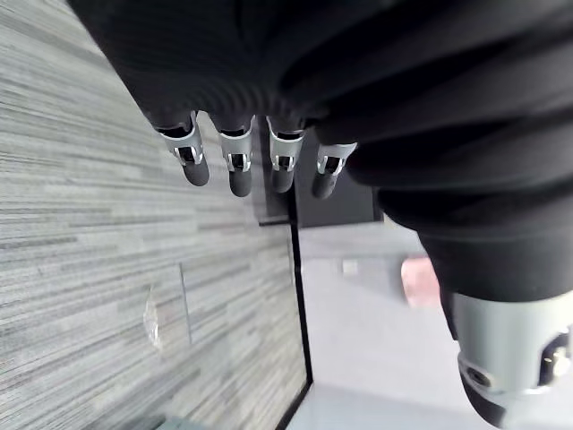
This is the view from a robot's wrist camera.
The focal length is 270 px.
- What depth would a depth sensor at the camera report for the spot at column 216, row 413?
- 97.5 cm
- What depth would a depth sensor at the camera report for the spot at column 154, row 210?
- 82.4 cm
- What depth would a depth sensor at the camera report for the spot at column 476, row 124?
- 6.6 cm
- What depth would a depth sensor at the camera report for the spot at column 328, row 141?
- 7.5 cm
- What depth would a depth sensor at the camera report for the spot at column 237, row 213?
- 121.9 cm
